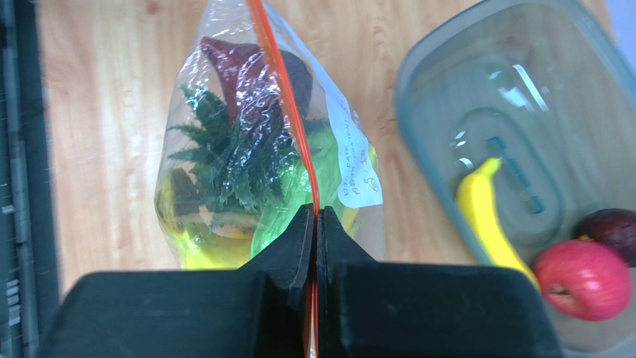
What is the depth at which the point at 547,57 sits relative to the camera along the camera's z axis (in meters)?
0.412

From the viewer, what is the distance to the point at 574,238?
0.376 meters

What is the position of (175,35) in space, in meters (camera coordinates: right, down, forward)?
(-0.155, -0.160, 0.355)

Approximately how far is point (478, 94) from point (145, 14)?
1.315 feet

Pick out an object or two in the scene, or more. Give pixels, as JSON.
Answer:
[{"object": "food", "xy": [224, 164]}]

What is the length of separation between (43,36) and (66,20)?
2.9 centimetres

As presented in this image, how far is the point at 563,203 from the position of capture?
39.0 centimetres

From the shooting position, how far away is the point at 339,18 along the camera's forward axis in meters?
0.382

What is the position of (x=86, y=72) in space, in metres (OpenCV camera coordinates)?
(-0.243, -0.112, 0.339)

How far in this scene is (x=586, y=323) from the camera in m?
0.332

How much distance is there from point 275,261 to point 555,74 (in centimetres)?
48.4

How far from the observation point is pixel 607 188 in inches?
15.74

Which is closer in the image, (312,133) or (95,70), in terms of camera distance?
(312,133)

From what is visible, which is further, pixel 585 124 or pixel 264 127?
pixel 585 124

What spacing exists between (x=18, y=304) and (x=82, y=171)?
13.9cm

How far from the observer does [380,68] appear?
0.381m

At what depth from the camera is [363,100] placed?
374 millimetres

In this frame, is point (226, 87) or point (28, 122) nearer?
point (226, 87)
